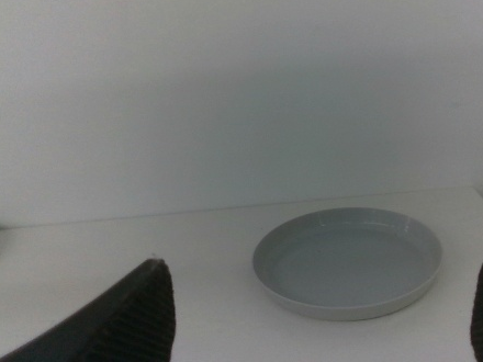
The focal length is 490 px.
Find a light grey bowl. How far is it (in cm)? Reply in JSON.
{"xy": [347, 262], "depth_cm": 50.7}
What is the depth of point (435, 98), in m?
0.608
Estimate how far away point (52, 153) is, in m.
0.637
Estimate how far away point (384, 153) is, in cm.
63.2
